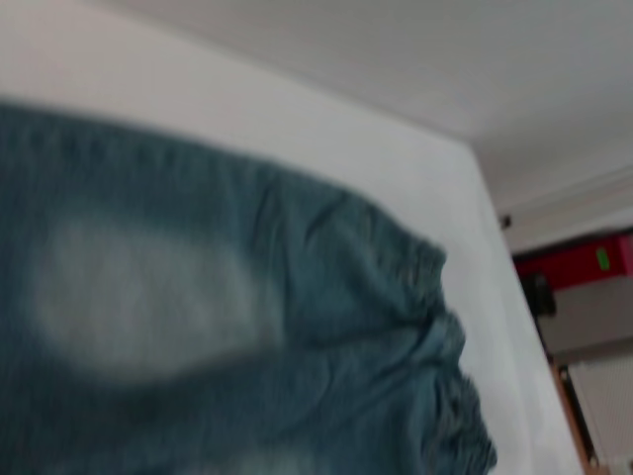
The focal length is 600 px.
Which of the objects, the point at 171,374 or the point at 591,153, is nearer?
the point at 171,374

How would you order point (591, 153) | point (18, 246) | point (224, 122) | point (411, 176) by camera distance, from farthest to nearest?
point (591, 153) > point (411, 176) > point (224, 122) > point (18, 246)

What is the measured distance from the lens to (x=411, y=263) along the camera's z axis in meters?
0.564

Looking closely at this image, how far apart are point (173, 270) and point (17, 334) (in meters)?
0.099

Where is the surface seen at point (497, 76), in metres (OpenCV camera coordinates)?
(0.190, -0.166, 0.614)

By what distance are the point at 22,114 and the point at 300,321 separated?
0.216 meters

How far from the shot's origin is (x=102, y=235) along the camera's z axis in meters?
0.318

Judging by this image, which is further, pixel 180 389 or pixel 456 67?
pixel 456 67

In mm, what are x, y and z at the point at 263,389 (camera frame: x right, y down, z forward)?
(-25, 82, 331)

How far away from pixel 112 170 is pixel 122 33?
0.107 m

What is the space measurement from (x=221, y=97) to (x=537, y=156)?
62.9 cm

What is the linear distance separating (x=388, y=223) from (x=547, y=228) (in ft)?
1.764

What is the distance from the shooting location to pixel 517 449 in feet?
2.101

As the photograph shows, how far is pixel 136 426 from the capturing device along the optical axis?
271mm

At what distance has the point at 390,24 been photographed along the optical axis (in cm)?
47.6

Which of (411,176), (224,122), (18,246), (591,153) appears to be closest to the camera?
(18,246)

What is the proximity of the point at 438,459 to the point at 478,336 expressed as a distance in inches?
8.09

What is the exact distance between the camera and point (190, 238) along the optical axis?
1.202 feet

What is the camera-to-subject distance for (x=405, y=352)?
0.470m

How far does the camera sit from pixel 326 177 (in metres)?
0.522

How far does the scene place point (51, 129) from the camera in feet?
1.026

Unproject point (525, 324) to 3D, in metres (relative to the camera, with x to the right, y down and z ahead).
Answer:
(0.279, 0.109, 0.785)

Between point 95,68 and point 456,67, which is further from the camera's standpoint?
point 456,67
